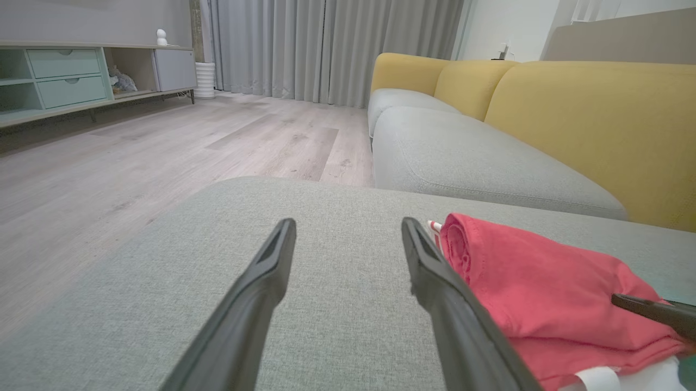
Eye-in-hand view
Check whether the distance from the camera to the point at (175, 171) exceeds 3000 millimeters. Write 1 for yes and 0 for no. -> 0
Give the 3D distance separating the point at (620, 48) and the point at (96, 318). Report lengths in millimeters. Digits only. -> 1743
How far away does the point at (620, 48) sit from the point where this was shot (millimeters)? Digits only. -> 1032
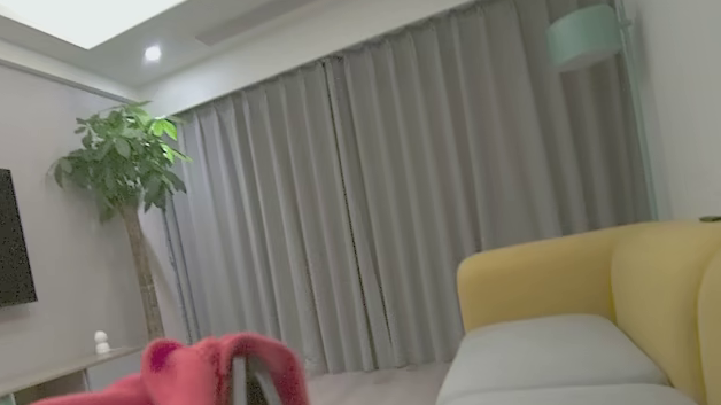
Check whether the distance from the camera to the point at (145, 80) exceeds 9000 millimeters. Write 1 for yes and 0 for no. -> 0
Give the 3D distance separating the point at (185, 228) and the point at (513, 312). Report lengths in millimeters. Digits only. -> 2420
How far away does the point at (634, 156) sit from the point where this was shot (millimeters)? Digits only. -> 3594
